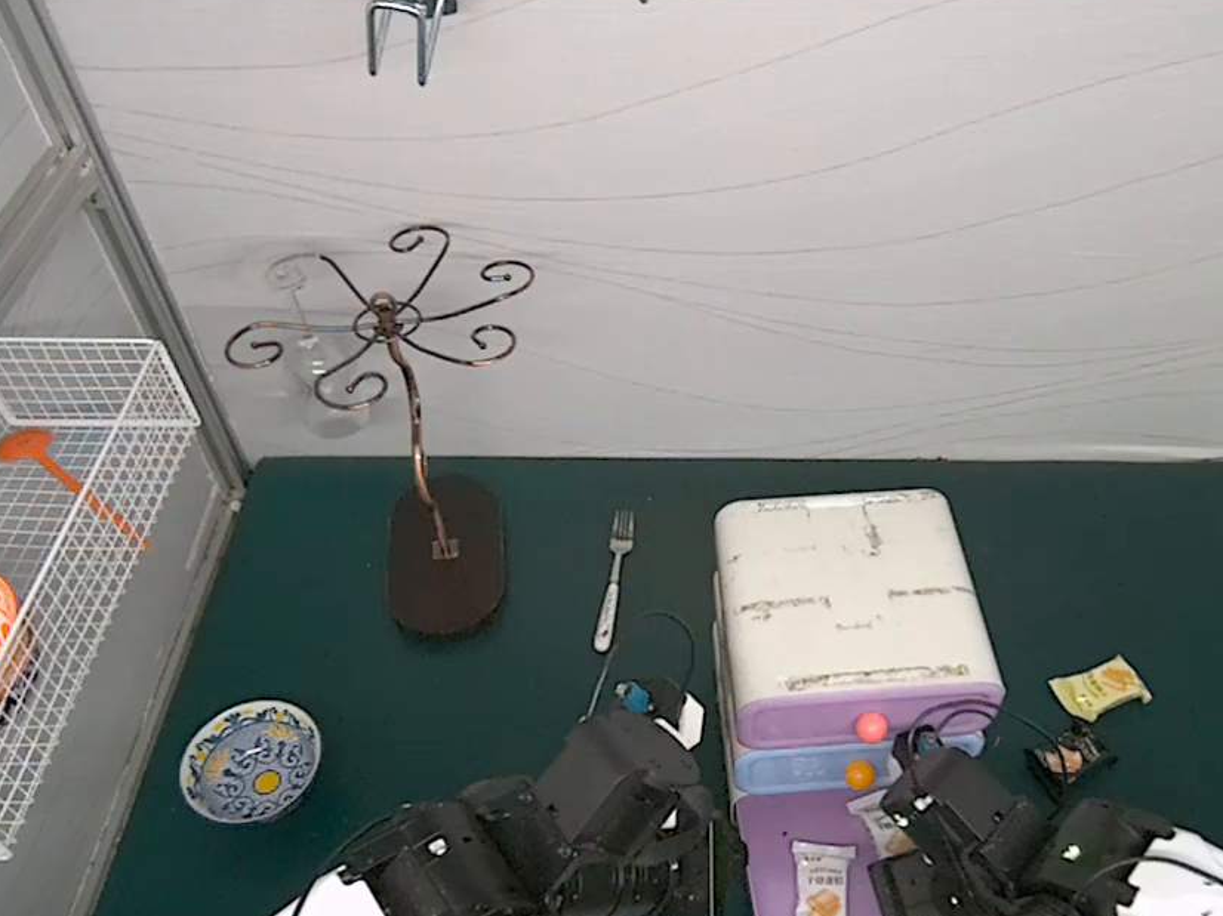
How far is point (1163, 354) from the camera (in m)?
1.158
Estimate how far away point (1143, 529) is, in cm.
119.6
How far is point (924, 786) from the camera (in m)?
0.648
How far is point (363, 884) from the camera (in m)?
0.496
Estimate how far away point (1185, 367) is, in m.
1.162
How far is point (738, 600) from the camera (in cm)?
83.6
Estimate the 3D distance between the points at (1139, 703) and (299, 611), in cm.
83.1
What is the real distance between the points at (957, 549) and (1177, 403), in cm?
48.9
